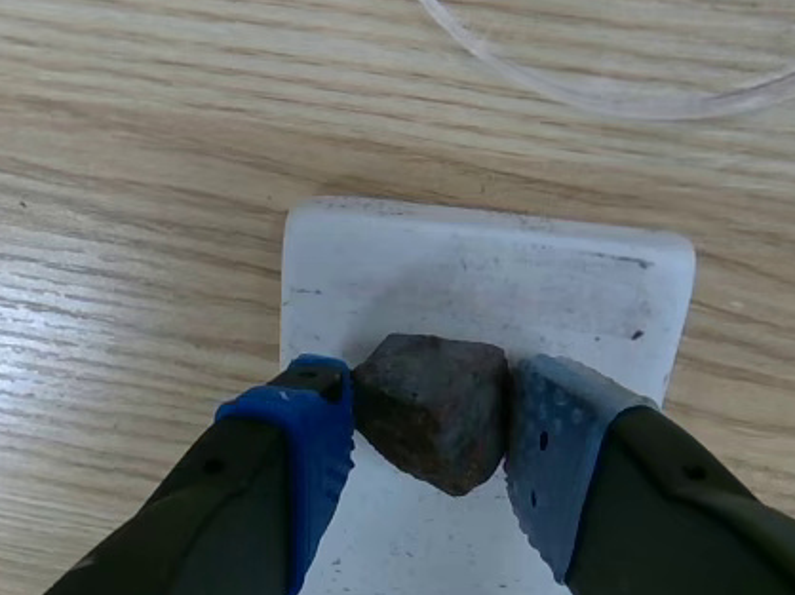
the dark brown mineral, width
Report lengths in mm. 28 mm or so.
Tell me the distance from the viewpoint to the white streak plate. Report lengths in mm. Somewhere near 117 mm.
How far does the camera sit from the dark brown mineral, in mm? Roughly 127 mm.
